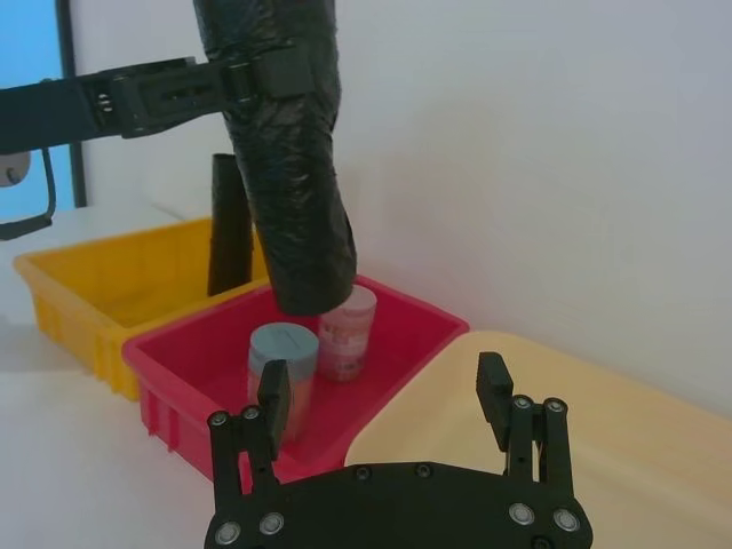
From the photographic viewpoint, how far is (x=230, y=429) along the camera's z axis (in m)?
0.145

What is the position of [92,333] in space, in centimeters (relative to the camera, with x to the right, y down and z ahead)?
(-21.1, 4.5, 34.1)

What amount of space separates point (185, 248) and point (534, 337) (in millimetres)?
410

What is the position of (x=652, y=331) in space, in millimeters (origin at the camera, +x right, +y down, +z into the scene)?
(250, 50, 392)

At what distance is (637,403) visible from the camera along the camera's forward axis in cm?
35.2

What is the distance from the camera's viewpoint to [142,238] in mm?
495

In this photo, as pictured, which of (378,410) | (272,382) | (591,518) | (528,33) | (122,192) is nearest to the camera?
(272,382)

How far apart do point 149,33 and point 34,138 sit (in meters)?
0.592

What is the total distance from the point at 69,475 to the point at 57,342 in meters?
0.155

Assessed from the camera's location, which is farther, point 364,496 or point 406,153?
point 406,153

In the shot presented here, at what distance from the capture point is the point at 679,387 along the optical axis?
389 mm

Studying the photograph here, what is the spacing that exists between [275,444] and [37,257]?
1.273 ft

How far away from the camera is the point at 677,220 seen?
1.170 feet

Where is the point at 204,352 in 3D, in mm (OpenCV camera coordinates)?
(-137, 65, 375)

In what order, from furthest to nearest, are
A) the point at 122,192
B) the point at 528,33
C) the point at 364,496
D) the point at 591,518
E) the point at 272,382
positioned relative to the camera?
the point at 122,192 > the point at 528,33 > the point at 591,518 > the point at 272,382 > the point at 364,496

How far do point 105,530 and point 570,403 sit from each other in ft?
1.155

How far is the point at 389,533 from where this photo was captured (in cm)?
9.8

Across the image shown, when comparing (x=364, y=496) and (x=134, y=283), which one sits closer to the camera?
(x=364, y=496)

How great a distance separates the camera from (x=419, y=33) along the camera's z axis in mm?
436

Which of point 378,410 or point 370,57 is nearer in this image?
point 378,410

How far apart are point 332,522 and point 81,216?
727 millimetres

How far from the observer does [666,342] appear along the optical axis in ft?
1.272

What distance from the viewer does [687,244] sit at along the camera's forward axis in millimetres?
358
